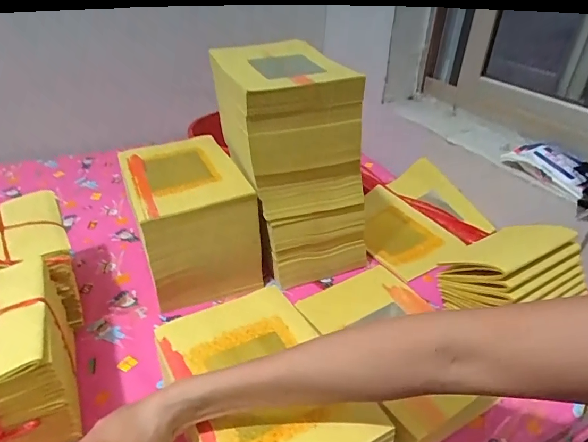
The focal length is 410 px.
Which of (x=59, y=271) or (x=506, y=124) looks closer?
(x=59, y=271)

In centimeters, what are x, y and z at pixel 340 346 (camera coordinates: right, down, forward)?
(3.8, 10.3, 33.8)

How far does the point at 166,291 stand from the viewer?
1.919ft

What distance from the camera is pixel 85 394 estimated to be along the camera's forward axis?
19.43 inches

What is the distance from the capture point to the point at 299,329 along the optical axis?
0.482 m

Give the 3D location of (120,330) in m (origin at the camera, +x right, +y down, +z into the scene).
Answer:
(-0.242, 0.153, 0.577)

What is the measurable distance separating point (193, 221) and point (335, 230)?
211 millimetres

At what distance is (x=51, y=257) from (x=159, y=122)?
2.920 feet

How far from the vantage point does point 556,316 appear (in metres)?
0.273

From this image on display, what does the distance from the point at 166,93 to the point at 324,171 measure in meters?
0.768

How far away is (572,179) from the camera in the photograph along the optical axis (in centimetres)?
64.3

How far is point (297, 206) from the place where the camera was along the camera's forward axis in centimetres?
59.3

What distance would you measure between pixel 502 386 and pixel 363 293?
12.21 inches

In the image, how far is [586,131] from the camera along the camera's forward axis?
0.682 meters

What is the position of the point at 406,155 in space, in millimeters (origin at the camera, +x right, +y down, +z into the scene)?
(258, -151, 948)

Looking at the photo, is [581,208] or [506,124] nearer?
[581,208]

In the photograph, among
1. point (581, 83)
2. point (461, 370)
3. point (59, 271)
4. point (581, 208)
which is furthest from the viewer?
point (581, 83)

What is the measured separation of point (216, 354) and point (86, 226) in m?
0.493

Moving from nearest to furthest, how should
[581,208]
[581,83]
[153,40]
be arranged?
[581,208], [581,83], [153,40]

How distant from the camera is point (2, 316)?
0.412 meters

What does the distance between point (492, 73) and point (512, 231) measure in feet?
1.267

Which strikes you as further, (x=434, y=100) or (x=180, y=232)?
(x=434, y=100)

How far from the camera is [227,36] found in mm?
699
